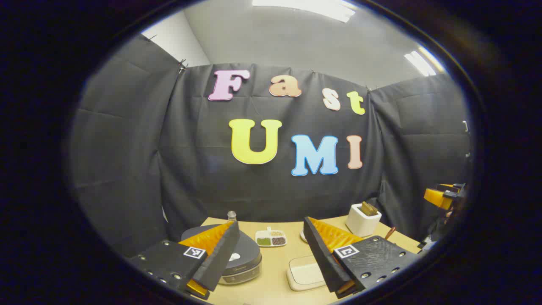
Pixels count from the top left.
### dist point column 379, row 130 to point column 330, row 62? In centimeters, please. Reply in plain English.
The straight-line distance between point column 379, row 130 and point column 330, row 62 is 179.9 cm.

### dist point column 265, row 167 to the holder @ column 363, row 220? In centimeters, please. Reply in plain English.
The straight-line distance between point column 265, row 167 and the holder @ column 363, row 220 is 73.8 cm.

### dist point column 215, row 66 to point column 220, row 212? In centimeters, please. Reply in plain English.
The straight-line distance between point column 215, row 66 and point column 220, row 212 is 139.3 cm.

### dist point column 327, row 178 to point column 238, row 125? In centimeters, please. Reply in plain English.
The straight-line distance between point column 327, row 178 and point column 238, row 125 is 79.0 cm.

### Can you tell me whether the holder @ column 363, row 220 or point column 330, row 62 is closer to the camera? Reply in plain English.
From the camera's viewpoint, the closer of the holder @ column 363, row 220 and point column 330, row 62 is the holder @ column 363, row 220.

